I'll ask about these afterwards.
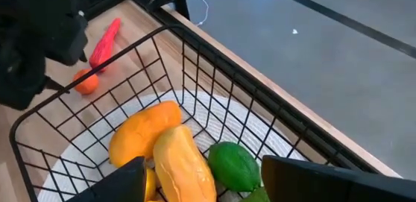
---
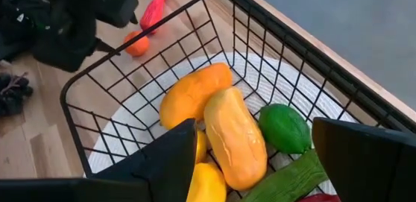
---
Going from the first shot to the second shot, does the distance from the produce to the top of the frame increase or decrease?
decrease
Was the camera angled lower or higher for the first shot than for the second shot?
higher
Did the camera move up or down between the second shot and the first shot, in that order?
up
